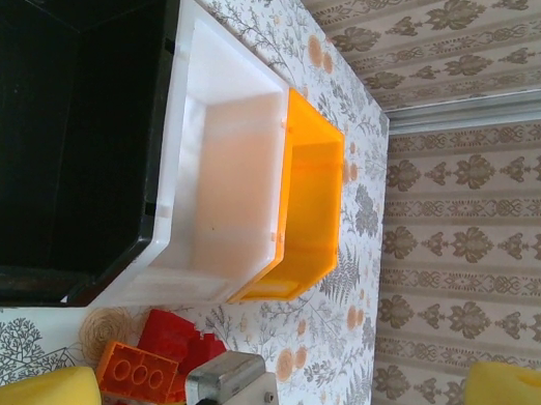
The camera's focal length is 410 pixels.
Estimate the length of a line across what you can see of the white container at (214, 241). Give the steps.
Actual span: about 18.0 cm
Edges: (177, 302), (250, 52)
Span in pixels = sqrt((250 - 177)^2 + (302 - 52)^2) = 260 px
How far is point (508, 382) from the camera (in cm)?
7.8
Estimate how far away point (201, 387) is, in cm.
19.1
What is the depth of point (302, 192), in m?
0.42
